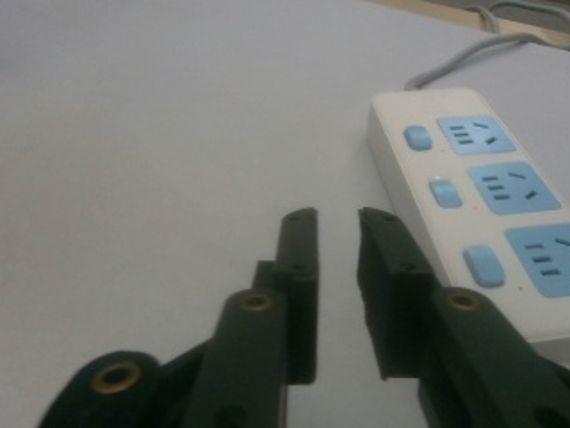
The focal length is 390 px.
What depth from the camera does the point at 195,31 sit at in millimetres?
363

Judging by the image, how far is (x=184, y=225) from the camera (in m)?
0.21

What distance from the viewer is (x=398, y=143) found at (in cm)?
20.5

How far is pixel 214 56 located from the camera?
330 mm

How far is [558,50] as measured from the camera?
33.5 cm

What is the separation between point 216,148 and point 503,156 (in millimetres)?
166

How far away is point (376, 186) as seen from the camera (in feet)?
0.74

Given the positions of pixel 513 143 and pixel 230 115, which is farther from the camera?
pixel 230 115

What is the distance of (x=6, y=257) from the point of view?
19.7cm

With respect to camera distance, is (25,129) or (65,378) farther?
(25,129)

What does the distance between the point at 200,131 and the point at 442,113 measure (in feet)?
0.51

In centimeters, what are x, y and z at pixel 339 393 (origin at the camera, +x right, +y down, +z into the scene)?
(2.1, 7.0, 15.0)

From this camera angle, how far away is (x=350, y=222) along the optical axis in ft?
0.68

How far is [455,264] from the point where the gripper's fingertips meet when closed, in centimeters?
6.9

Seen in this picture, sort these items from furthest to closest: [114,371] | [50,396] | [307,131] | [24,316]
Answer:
1. [307,131]
2. [24,316]
3. [50,396]
4. [114,371]

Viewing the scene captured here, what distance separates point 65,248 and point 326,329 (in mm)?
137

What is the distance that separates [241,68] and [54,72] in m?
0.15

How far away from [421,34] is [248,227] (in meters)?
0.27

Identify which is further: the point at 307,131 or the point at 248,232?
the point at 307,131

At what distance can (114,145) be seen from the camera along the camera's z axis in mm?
254

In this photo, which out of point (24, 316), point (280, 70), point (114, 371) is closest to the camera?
point (114, 371)

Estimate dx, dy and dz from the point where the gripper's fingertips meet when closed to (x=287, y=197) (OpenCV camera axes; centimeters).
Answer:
(-1.3, -1.6, 10.9)

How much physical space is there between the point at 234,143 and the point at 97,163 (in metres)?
0.08

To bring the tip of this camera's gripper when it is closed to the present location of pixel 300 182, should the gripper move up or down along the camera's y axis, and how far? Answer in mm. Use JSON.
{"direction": "up", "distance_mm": 25}

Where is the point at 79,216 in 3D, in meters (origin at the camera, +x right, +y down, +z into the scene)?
(-0.111, 0.001, 0.214)

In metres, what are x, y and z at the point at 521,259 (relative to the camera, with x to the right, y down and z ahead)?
(0.096, 0.018, 0.152)

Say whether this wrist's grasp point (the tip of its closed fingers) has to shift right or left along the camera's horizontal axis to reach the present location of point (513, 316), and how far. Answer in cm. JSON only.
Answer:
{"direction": "right", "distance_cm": 6.8}
